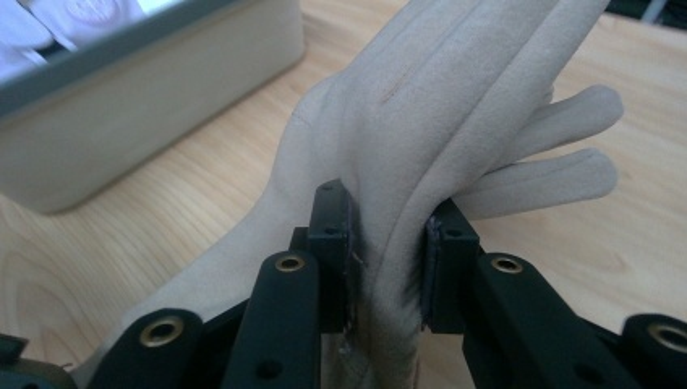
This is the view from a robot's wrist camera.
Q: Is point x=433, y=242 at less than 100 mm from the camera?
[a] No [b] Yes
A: [b] Yes
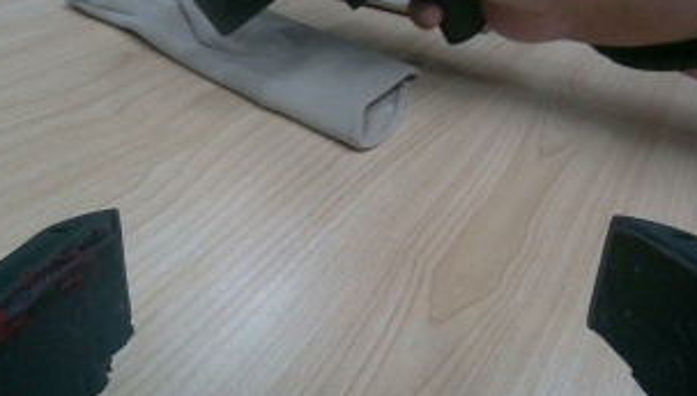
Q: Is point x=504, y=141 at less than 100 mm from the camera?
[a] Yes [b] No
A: [b] No
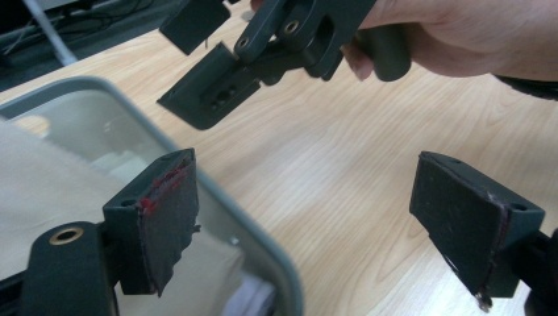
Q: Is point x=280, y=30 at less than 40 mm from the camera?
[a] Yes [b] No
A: [b] No
